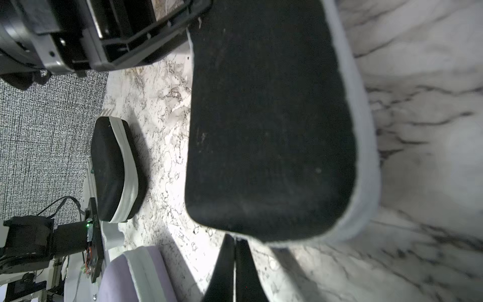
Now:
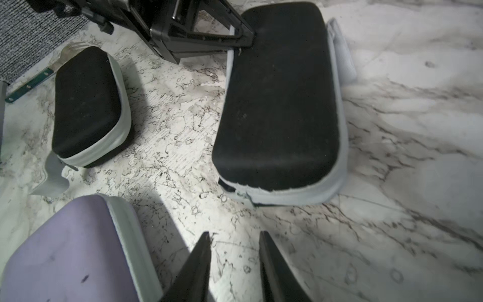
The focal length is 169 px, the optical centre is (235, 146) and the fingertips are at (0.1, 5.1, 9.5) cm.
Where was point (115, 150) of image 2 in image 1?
[136, 201]
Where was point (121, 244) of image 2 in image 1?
[138, 299]
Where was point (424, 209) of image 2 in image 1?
[455, 222]
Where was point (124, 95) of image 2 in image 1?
[127, 151]
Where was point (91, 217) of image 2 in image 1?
[116, 281]
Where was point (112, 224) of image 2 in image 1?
[131, 281]
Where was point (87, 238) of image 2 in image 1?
[114, 301]
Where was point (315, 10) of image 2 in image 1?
out of view
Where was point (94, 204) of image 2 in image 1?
[118, 267]
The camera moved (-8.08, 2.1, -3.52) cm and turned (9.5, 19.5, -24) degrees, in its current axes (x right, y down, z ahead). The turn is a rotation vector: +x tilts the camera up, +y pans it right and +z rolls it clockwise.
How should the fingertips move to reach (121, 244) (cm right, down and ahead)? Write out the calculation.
In image 1: (138, 299)
Lens distortion: small
With the camera's turn undone = (138, 299) rotated by (-9.5, -19.5, 24) degrees = (-123, 345)
Disparity in x = -123 - 121 = -244 px
Pixels from centre = -123 - 235 = -358 px
Depth = (focal length * move right - pixels from centre * move ahead) / disparity = (169 * (-8.08) - (-358) * (-3.52)) / (-244) = (-1365.52 - 1260.16) / (-244) = -2625.68 / (-244) = 10.8 cm
Right of the camera: about -7.3 cm
Down from the camera: about 5.9 cm
From the fingertips = (right, down, depth) - fingertips = (-7.3, 5.9, 10.8) - (0.1, 5.1, 9.5) = (-7.4, 0.8, 1.3) cm
Between the fingers? no
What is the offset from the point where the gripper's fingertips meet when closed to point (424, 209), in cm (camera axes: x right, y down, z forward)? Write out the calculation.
In image 1: (455, 222)
Lens distortion: small
With the camera's turn undone = (455, 222) rotated by (-9.5, -19.5, 24) degrees = (318, 293)
Disparity in x = 318 - 424 = -106 px
Pixels from centre = 318 - 235 = 83 px
Depth = (focal length * move right - pixels from centre * move ahead) / disparity = (169 * (-8.08) - 83 * (-3.52)) / (-106) = (-1365.52 - (-292.16)) / (-106) = -1073.36 / (-106) = 10.1 cm
Right of the camera: about 11.3 cm
Down from the camera: about 3.6 cm
From the fingertips = (right, down, depth) - fingertips = (11.3, 3.6, 10.1) - (0.1, 5.1, 9.5) = (11.2, -1.5, 0.6) cm
Between the fingers? no
